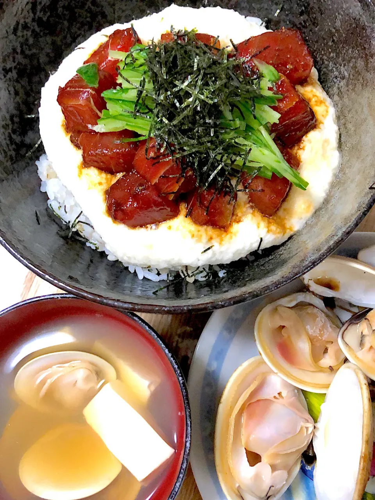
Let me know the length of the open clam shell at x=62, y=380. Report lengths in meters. about 0.049 m
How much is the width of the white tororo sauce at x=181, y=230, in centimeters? about 12.0 cm
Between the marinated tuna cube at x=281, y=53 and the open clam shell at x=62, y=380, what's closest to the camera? the marinated tuna cube
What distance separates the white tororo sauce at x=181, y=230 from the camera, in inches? about 9.8 in
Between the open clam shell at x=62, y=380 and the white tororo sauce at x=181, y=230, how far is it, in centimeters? about 10.3 cm
